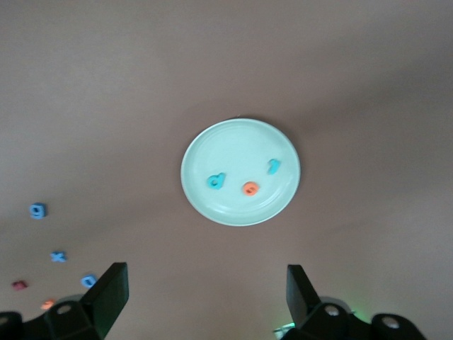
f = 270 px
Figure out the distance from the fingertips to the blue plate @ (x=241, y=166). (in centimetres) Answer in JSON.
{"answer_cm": 31.4}
